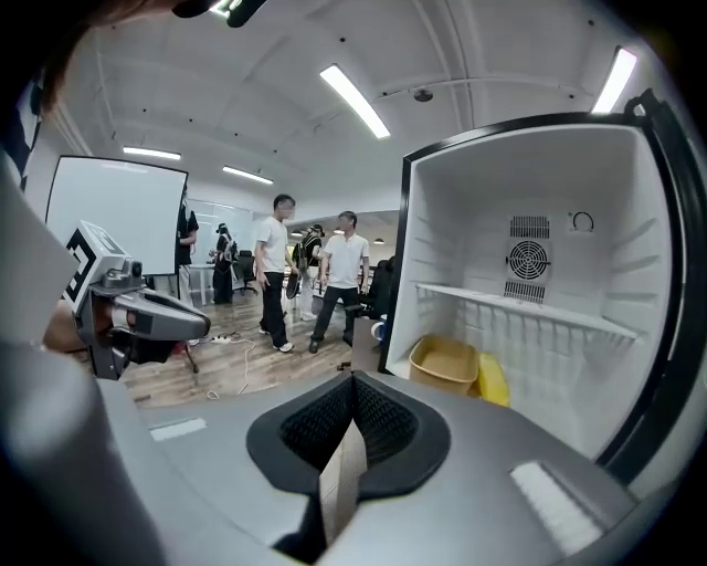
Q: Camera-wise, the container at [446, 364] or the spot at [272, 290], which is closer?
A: container at [446, 364]
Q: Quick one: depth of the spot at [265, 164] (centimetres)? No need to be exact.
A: 355
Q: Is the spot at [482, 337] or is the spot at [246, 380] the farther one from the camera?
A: spot at [246, 380]
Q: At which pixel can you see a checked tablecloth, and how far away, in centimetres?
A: no checked tablecloth in view
